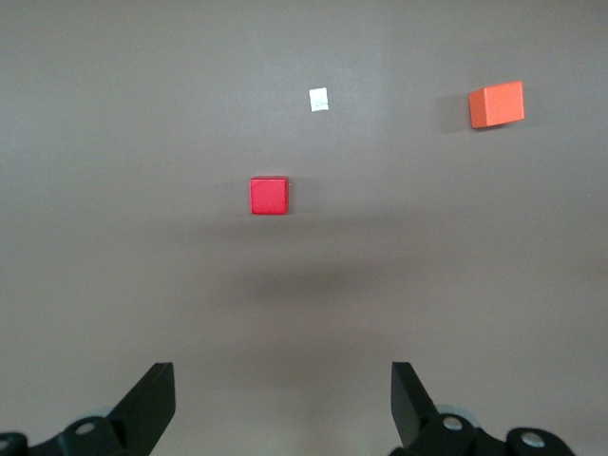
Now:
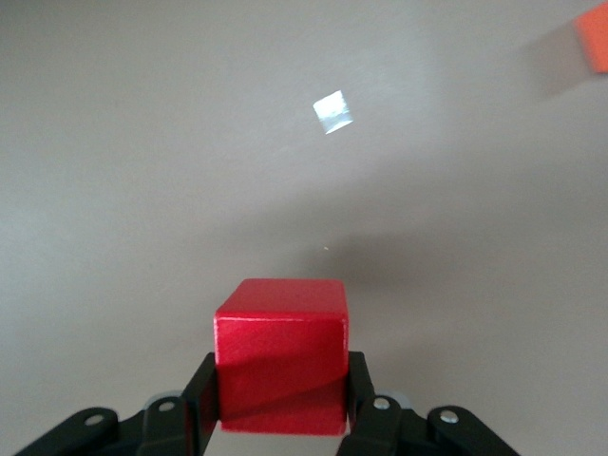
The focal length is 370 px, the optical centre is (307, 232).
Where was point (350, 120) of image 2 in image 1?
[328, 107]
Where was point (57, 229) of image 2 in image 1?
[107, 116]
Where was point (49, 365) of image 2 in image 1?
[66, 213]
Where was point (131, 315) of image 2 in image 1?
[142, 193]
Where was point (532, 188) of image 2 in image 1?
[421, 184]
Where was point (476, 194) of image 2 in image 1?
[389, 177]
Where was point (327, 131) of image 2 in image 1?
[312, 109]
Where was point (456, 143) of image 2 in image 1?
[386, 143]
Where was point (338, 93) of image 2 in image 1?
[325, 89]
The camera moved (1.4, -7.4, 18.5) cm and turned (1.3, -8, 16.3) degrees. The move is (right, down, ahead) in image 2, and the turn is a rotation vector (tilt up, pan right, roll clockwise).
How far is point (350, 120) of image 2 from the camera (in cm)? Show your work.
In image 1: (328, 107)
Lens distortion: small
Without the rotation = (328, 107) rotated by (-1.3, 8, -16.3) degrees = (344, 107)
Parallax in y = 107 − 120 = -13 px
Pixels from centre = 107 − 232 = -125 px
Depth = (focal length × move down − pixels from centre × move ahead) / parallax = (370 × (-7.4) − (-125) × 18.5) / (-13) = (-2738 − (-2312.5)) / (-13) = -425.5 / (-13) = 32.7 cm
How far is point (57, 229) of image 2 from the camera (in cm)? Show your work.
In image 1: (107, 116)
Lens distortion: small
Without the rotation = (107, 116) rotated by (-1.3, 8, -16.3) degrees = (149, 182)
Parallax in x = 149 − 57 = 92 px
Pixels from centre = 149 − 307 = -158 px
Depth = (focal length × move right − pixels from centre × move ahead) / parallax = (370 × 1.4 − (-158) × 18.5) / 92 = (518 − (-2923)) / 92 = 3441 / 92 = 37.4 cm
